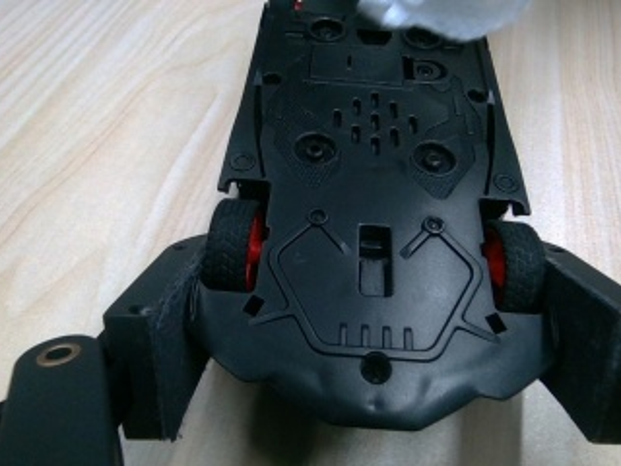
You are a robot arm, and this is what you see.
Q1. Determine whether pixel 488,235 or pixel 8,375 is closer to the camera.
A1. Pixel 488,235 sits closer.

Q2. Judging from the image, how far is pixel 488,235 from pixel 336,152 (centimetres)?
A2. Around 3.4 cm.

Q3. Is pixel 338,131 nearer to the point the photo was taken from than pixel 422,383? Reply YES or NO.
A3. NO

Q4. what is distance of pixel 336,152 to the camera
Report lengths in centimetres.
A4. Depth: 8.6 cm.

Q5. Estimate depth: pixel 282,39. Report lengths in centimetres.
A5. Approximately 10.2 cm.

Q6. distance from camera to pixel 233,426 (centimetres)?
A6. I'd estimate 9.9 cm.

